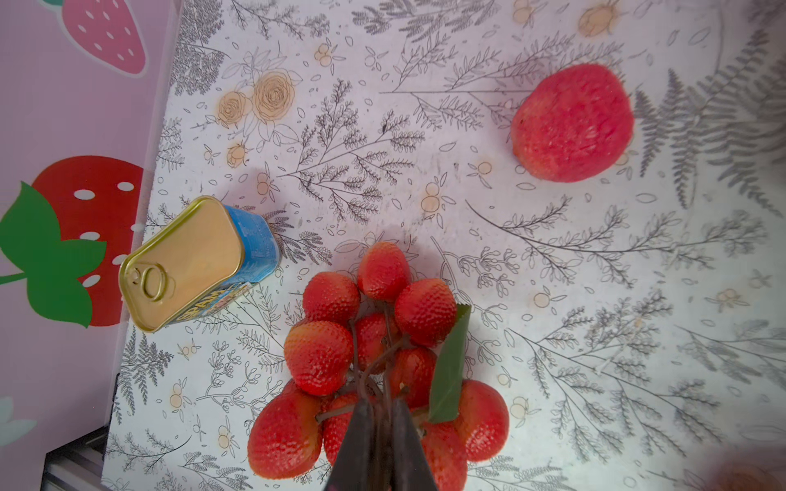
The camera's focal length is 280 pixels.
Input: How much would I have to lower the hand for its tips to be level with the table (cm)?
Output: 10.1
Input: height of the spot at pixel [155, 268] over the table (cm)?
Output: 4.8
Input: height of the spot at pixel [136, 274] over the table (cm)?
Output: 4.7
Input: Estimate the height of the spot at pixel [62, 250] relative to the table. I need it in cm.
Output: 1.5
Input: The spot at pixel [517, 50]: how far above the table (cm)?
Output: 0.0
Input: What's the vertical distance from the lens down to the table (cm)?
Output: 19.4
